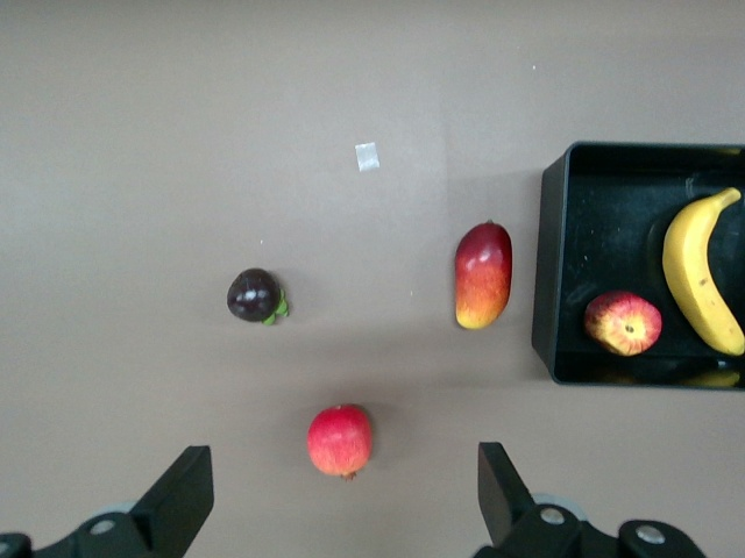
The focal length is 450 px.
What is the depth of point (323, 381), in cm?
56.3
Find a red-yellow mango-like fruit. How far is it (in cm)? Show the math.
Pixel: (484, 249)
Opposite edges: (483, 223), (483, 327)
Size in pixels = 327 − 223 = 104 px
Actual size ≈ 11.5 cm
Distance = focal length × actual size ÷ size in pixels = 450 × 11.5 ÷ 104 = 49.8 cm
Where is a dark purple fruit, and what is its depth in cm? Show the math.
Pixel: (254, 293)
Opposite edges: (227, 296), (283, 296)
Size in pixels = 283 − 227 = 56 px
Actual size ≈ 6.2 cm
Distance = focal length × actual size ÷ size in pixels = 450 × 6.2 ÷ 56 = 49.8 cm
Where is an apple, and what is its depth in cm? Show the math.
Pixel: (624, 322)
Opposite edges: (607, 348), (638, 295)
Size in pixels = √((638 − 607)² + (348 − 295)²) = 61 px
Actual size ≈ 6.5 cm
Distance = focal length × actual size ÷ size in pixels = 450 × 6.5 ÷ 61 = 48.0 cm
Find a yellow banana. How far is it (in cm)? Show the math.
Pixel: (704, 308)
Opposite edges: (701, 198), (704, 340)
Size in pixels = √((704 − 701)² + (340 − 198)²) = 142 px
Actual size ≈ 16.2 cm
Distance = focal length × actual size ÷ size in pixels = 450 × 16.2 ÷ 142 = 51.3 cm
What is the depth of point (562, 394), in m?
0.554
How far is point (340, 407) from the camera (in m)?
0.535
